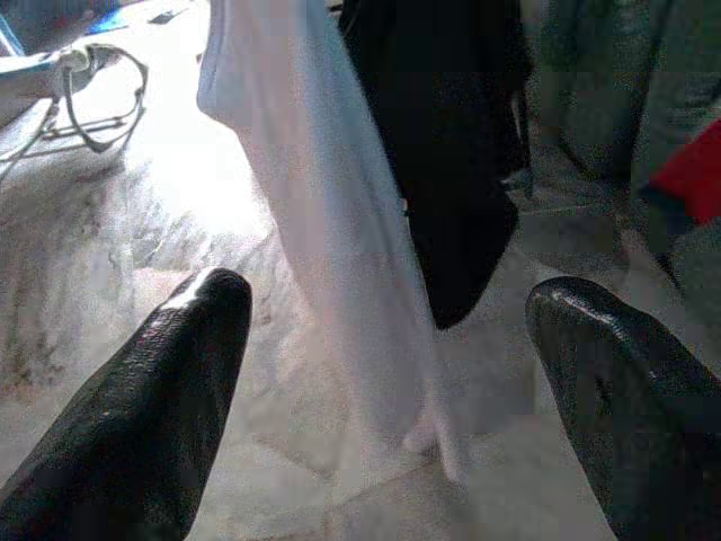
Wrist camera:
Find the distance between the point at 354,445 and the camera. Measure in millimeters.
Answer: 770
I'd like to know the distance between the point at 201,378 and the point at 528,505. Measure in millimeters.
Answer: 735
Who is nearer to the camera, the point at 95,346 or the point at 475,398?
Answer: point at 475,398
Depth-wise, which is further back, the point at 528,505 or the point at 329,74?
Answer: point at 528,505
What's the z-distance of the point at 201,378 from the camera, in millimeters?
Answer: 74
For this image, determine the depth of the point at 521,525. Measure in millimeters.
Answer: 657
